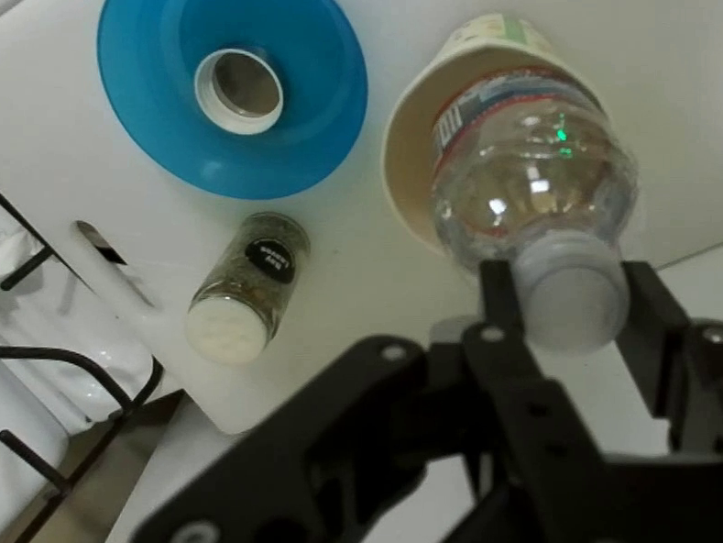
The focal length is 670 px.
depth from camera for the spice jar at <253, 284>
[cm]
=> 33.1 cm
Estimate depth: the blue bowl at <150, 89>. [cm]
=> 32.4 cm
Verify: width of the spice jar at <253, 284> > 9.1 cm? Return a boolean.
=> false
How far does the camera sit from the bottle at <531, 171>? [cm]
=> 18.3 cm
